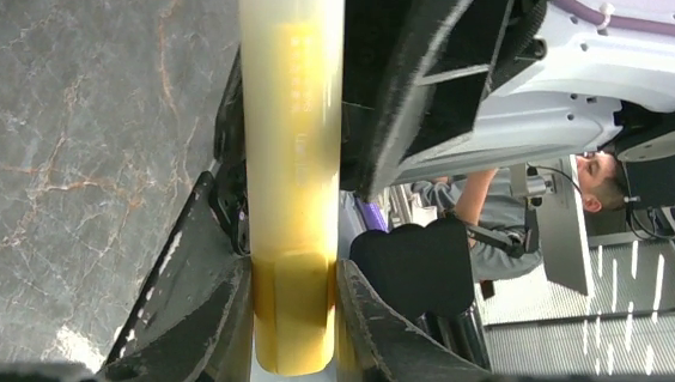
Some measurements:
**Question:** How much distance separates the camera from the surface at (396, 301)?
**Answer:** Close to 746 mm.

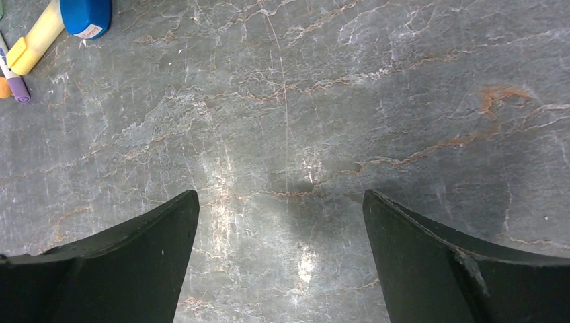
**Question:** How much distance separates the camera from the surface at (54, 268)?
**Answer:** Close to 56 mm.

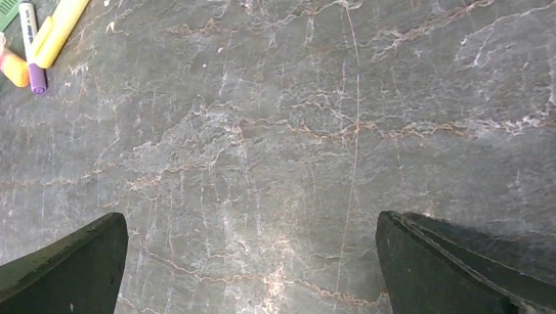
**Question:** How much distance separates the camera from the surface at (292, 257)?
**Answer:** Close to 180 mm.

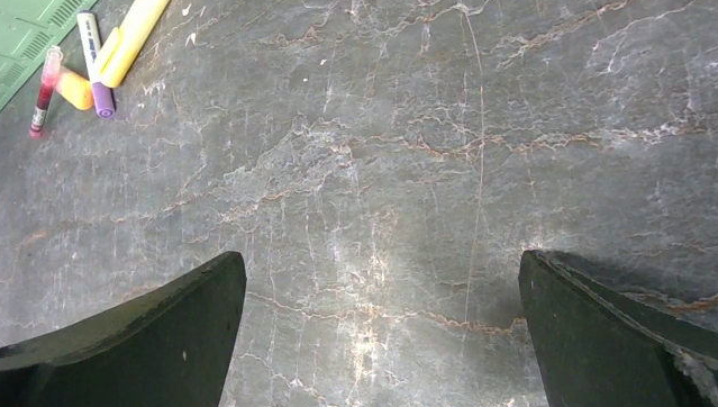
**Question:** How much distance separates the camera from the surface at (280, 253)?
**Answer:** Close to 235 mm.

